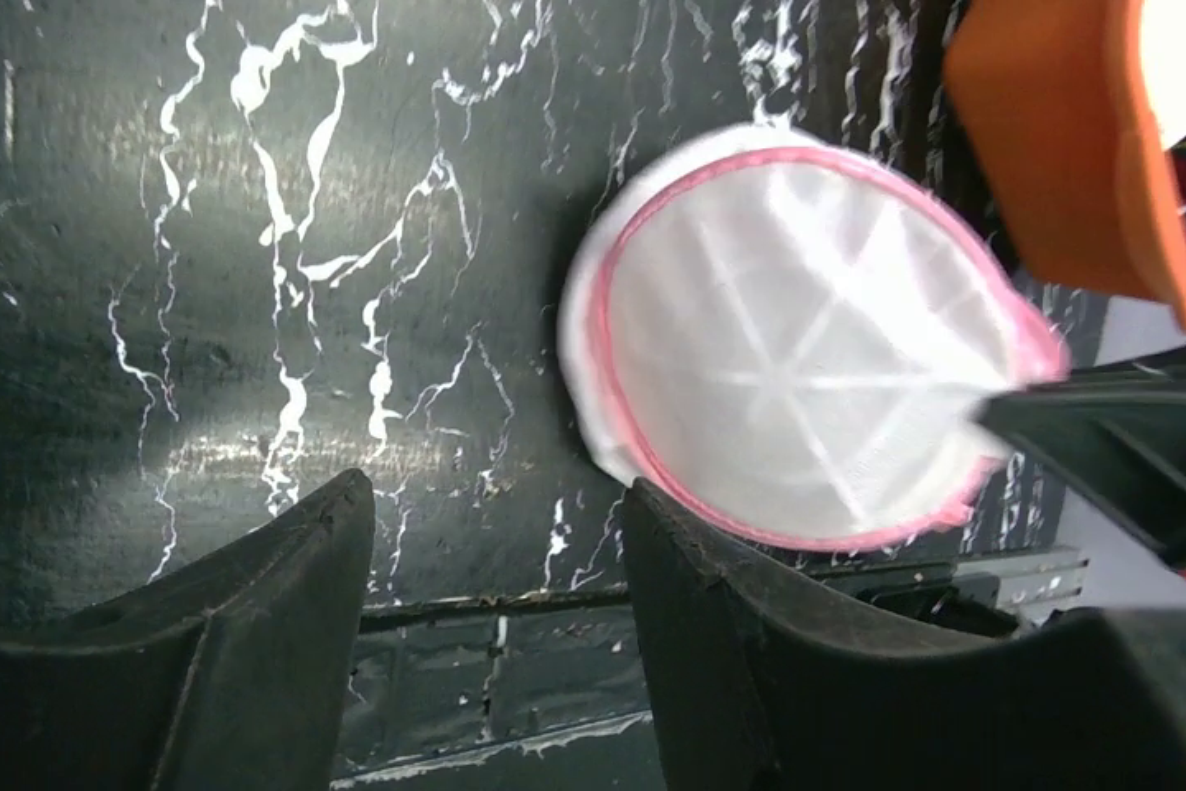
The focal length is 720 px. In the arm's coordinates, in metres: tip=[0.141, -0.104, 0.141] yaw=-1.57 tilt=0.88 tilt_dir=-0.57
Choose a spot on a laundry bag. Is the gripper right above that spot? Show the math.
Laundry bag: pixel (798, 325)
Going straight down, the gripper lands at: (303, 400)
Offset right in the picture: about 0.157 m
Offset up in the picture: about 0.026 m
Picture right, in the arm's axes = (cos(yaw), sin(yaw)) = (cos(-1.57), sin(-1.57)) = (0.001, -1.000)
Picture up, in the arm's axes = (-sin(yaw), cos(yaw)) = (1.000, 0.001)
Move = offset right * picture right + offset up * picture up = 0.157 * (0.001, -1.000) + 0.026 * (1.000, 0.001) = (0.026, -0.157) m
Target = tip + move = (0.141, -0.104) + (0.026, -0.157) = (0.167, -0.261) m
Distance to move = sqrt(0.026^2 + (-0.157)^2) = 0.159 m
Lined up (within 0.02 m)? 0.159 >= 0.02, so no
